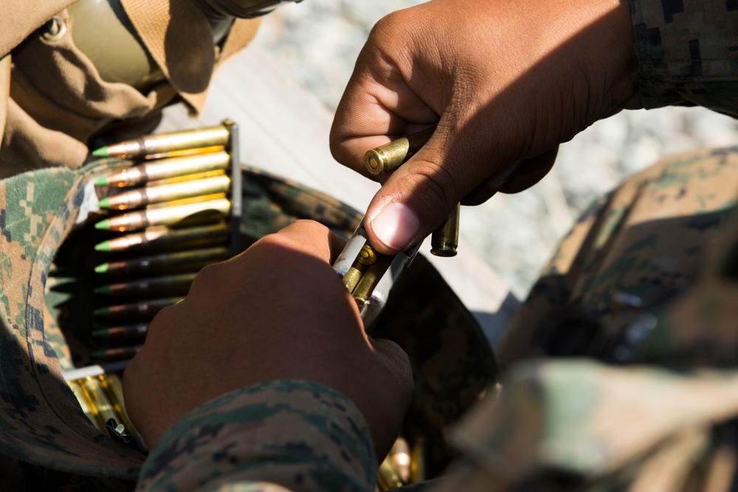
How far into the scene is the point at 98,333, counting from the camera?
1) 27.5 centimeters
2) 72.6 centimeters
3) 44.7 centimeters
3)

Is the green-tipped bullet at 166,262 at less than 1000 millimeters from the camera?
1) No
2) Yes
2)

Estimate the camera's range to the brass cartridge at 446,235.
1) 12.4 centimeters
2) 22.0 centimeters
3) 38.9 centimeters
3)

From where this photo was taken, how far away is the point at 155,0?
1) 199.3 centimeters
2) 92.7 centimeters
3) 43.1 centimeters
3)

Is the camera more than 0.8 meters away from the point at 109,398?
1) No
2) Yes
1)

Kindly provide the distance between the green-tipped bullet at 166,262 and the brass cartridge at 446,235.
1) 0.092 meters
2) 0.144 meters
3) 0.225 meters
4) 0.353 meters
2)

